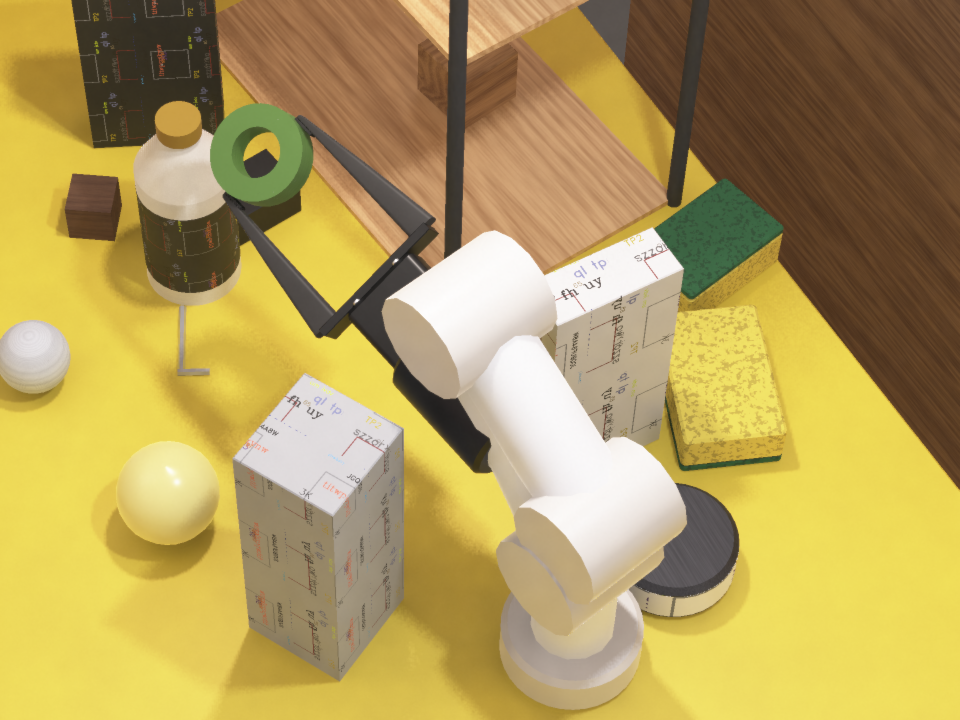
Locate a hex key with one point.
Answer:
(182, 348)

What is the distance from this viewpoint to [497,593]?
1688 millimetres

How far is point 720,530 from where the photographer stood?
1678 mm

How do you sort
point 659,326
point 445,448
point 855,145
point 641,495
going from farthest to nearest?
point 855,145, point 445,448, point 659,326, point 641,495

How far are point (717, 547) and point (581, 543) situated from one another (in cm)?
21.4

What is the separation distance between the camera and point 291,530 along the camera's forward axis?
1.53 meters

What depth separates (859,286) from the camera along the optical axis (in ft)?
7.80

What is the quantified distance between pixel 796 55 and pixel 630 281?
2.515ft

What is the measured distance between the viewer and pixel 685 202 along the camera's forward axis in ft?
6.15

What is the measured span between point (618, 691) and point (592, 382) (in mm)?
195

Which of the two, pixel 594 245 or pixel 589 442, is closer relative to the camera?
pixel 589 442

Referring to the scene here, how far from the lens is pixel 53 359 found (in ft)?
5.70

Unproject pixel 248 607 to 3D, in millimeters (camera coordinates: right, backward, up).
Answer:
(-146, -1646, -156)

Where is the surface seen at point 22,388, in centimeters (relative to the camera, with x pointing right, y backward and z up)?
(-30.5, -174.3, -1.9)

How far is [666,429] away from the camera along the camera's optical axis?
1763 millimetres

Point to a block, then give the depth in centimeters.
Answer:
(93, 207), 181.9 centimeters

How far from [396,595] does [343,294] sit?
0.832 ft

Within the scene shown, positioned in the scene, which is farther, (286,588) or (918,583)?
(918,583)

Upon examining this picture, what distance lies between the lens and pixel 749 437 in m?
1.72
